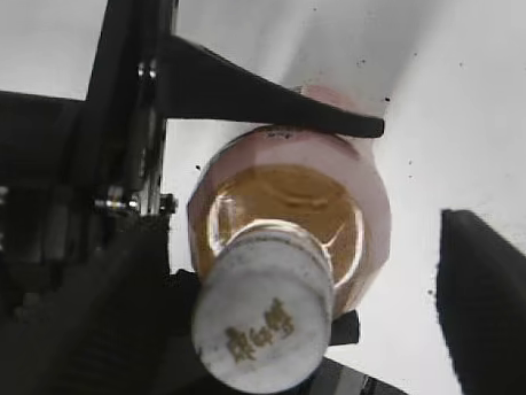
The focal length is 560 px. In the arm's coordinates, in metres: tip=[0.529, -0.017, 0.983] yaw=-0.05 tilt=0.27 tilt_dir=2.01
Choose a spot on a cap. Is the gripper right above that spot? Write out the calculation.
Cap: at (265, 312)
Going straight down, the gripper lands at: (309, 246)
Gap right in the picture ≈ -0.008 m
Gap up in the picture ≈ -0.010 m
Picture right, in the arm's axes = (cos(yaw), sin(yaw)) = (cos(-0.05), sin(-0.05)) = (0.999, -0.050)
Picture up, in the arm's axes = (-sin(yaw), cos(yaw)) = (0.050, 0.999)
Move = gap right × picture right + gap up × picture up = -0.008 × (0.999, -0.050) + (-0.010) × (0.050, 0.999) = (-0.008, -0.010) m
Target = tip + move = (0.529, -0.017) + (-0.008, -0.010) = (0.521, -0.027) m
Distance to move = √((-0.008)² + (-0.010)²) = 0.013 m
Lined up (within 0.02 m)? 0.013 < 0.02, so yes
